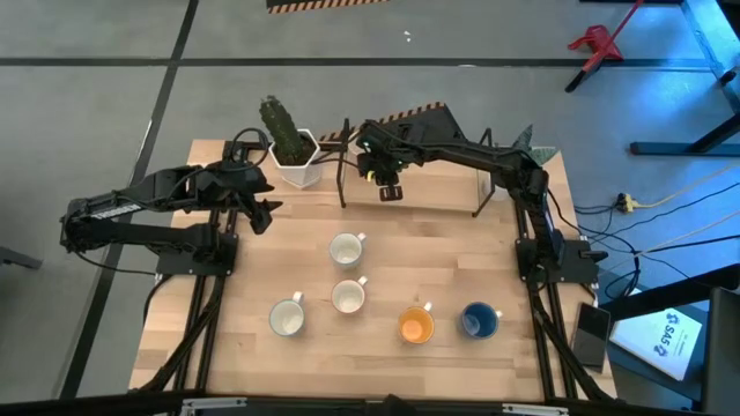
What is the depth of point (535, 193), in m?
0.726
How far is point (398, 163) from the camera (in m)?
0.819
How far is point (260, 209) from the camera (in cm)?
78.5
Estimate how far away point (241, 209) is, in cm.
81.4
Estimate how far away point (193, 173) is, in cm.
70.4
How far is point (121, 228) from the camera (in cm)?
81.1
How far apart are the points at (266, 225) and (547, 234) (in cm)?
64.2
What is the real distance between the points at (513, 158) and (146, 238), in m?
0.812
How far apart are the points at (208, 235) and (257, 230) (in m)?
0.213
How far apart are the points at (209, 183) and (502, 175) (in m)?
0.558
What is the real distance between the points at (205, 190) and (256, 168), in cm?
11.9
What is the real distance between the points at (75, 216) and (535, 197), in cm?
88.5
